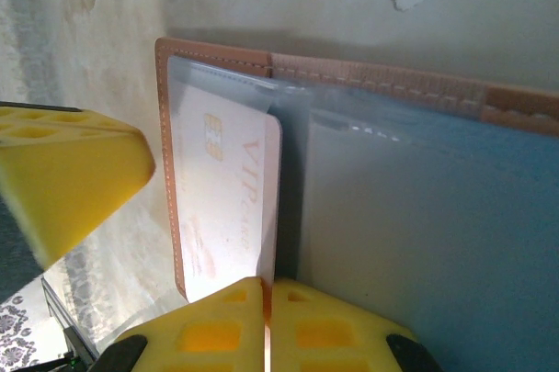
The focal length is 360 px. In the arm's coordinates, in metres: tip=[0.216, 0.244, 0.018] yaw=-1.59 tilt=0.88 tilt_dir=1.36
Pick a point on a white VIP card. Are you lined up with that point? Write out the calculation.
White VIP card: at (226, 142)
Spot straight below the gripper: (277, 291)
Offset right in the picture: about -0.017 m
Offset up in the picture: about 0.038 m
Picture right, in the arm's axes = (cos(yaw), sin(yaw)) = (cos(-1.59), sin(-1.59)) = (-0.019, -1.000)
Picture up, in the arm's axes = (-sin(yaw), cos(yaw)) = (1.000, -0.019)
Move = offset right * picture right + offset up * picture up = -0.017 * (-0.019, -1.000) + 0.038 * (1.000, -0.019) = (0.038, 0.016) m
Target = tip + move = (0.216, 0.244) + (0.038, 0.016) = (0.254, 0.260) m
Length of the move = sqrt(0.038^2 + 0.016^2) = 0.041 m
Lined up (within 0.02 m)? 0.041 >= 0.02, so no
